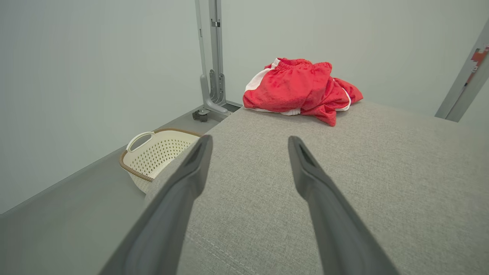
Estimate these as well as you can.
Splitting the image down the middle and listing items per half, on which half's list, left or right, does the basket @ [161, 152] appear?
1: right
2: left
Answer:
2
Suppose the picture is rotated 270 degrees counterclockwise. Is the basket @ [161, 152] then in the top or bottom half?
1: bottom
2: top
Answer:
2
